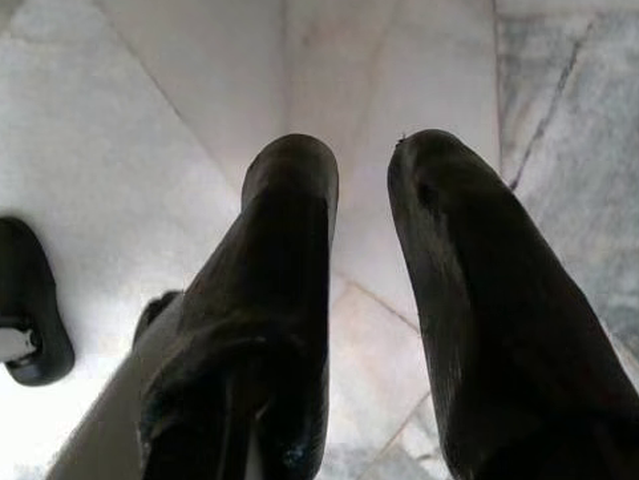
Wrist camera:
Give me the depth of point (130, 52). That's 612 millimeters.
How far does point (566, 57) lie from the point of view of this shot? It's 624 millimeters away.
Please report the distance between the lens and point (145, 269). I'd say 632 millimeters.
